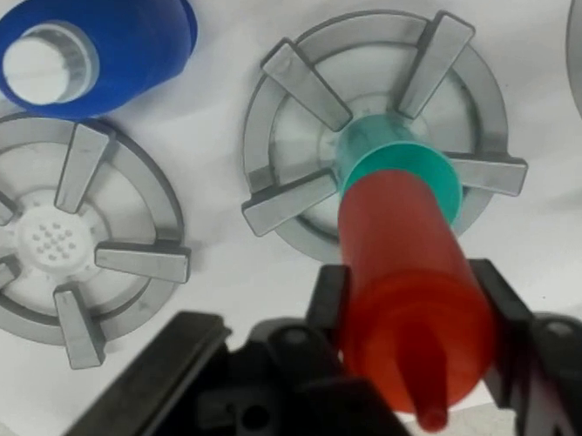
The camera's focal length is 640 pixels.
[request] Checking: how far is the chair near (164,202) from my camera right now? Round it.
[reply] This photo doesn't show any chair.
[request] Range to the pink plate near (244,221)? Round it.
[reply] No pink plate in view, so I can't say.
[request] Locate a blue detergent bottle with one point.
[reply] (113,42)
